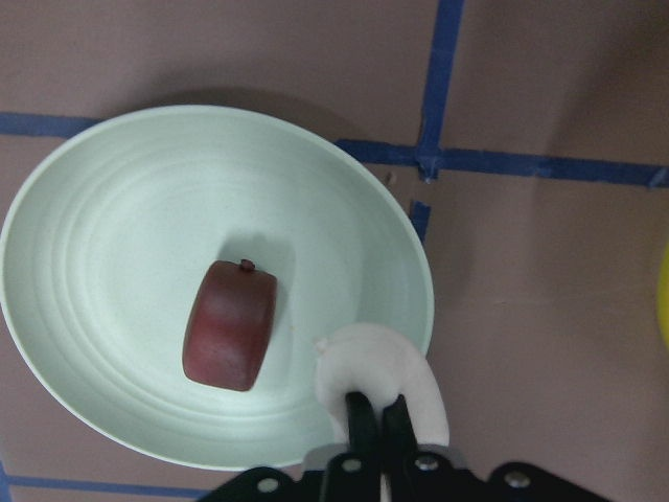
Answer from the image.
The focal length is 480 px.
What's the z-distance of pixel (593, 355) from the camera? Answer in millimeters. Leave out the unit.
268
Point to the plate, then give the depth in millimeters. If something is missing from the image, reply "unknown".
(105, 240), 232 millimeters
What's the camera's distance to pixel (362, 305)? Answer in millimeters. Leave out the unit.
243
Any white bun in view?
Yes.
